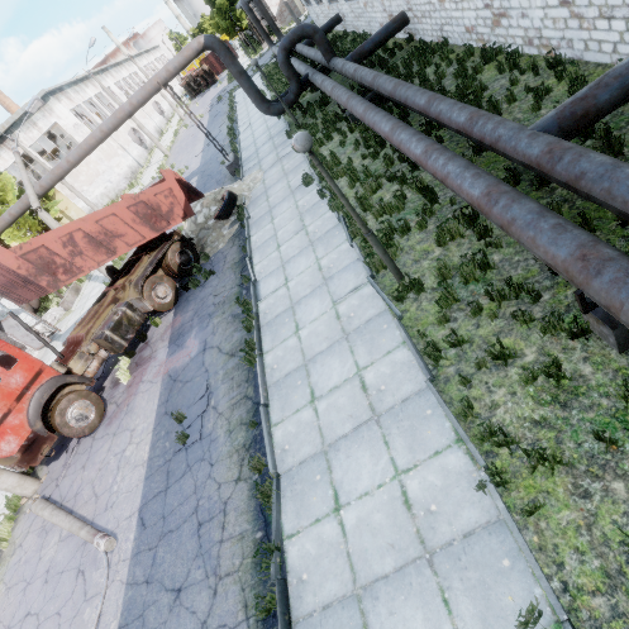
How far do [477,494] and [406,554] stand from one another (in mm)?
1120

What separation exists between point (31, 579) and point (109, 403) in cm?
444

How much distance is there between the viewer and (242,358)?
9123 mm

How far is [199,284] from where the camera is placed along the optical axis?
13932mm

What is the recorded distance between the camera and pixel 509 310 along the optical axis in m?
6.13

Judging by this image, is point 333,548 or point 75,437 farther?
point 75,437

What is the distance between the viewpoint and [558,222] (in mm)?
4939

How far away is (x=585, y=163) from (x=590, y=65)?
5.42m

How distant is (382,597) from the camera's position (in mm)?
4897

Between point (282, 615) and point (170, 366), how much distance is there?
764cm

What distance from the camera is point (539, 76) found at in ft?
30.9

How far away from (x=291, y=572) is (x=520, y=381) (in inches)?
159

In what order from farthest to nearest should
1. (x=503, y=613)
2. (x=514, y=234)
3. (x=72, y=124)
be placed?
1. (x=72, y=124)
2. (x=514, y=234)
3. (x=503, y=613)

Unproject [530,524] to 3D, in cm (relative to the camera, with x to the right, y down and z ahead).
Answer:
(232, 224, 443)

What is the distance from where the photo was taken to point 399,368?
673 cm

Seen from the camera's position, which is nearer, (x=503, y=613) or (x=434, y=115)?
(x=503, y=613)

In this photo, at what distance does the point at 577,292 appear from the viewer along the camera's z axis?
177 inches

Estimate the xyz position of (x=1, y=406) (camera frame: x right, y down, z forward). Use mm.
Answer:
(-7621, 2221, 10163)

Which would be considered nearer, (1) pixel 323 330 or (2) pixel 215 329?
(1) pixel 323 330

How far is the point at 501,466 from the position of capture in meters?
4.94

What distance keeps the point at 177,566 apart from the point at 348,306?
548 cm

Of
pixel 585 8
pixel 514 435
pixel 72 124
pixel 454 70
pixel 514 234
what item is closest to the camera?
pixel 514 435

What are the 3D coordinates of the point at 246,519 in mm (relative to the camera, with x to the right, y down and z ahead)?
(-1101, 3295, 6775)
